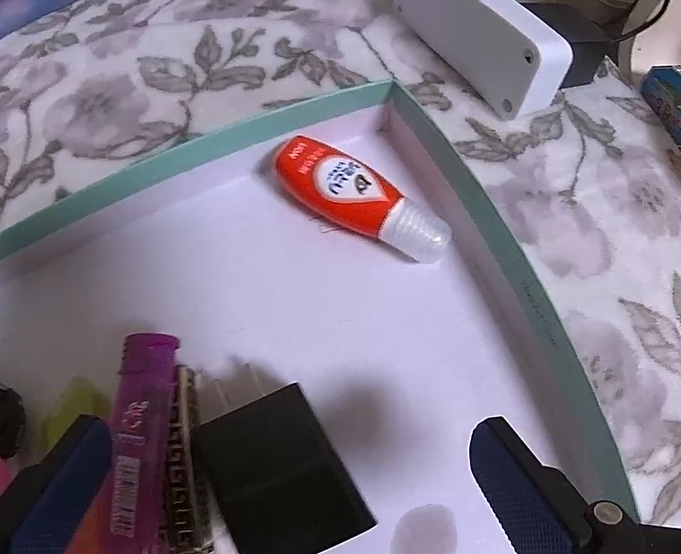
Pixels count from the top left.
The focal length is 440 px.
Comparing point <187, 24> and point <573, 12>, the smaller distance from the camera belongs to point <573, 12>.
Checking point <316, 45> against point <213, 522>, the one with less depth is point <213, 522>.
From the look of it, point <207, 373> is 15.3 cm from the camera.
The straight-line distance between point <187, 24> and point <316, 45> is 8.9 cm.
Point <23, 273> has a depth from the camera of 16.7 cm.
